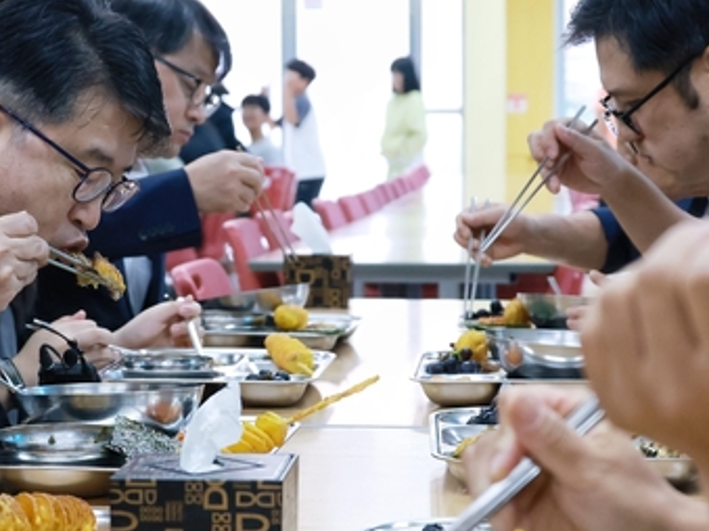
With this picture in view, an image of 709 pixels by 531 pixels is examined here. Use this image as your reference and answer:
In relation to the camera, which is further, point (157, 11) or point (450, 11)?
point (450, 11)

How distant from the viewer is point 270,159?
1041 centimetres

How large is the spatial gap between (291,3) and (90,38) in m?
11.5

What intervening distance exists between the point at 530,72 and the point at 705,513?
13.0 metres

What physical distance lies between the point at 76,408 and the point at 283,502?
92cm

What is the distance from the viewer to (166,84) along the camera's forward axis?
3.65m

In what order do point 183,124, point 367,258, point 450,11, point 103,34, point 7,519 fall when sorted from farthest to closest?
point 450,11
point 367,258
point 183,124
point 103,34
point 7,519

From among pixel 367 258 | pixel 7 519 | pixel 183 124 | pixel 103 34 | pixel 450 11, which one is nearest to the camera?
pixel 7 519

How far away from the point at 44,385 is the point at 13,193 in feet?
1.06

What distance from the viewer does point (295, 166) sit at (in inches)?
444

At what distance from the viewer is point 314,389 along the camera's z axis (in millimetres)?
2834

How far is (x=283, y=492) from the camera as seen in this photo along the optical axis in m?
1.44

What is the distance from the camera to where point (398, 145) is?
1249 centimetres

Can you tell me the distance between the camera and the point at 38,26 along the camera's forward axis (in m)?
2.42

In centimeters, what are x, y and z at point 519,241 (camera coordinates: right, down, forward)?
(40, -6, 360)

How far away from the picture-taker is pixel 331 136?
1427cm

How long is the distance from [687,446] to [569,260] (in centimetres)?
305

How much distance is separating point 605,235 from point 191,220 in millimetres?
1054

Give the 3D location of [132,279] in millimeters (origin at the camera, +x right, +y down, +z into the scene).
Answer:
(-563, 34, 3734)

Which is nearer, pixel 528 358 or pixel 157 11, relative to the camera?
pixel 528 358

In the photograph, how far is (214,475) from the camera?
1444mm

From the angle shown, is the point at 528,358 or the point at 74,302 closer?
the point at 528,358

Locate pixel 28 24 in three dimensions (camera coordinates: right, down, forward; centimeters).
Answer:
(-54, -40, 243)
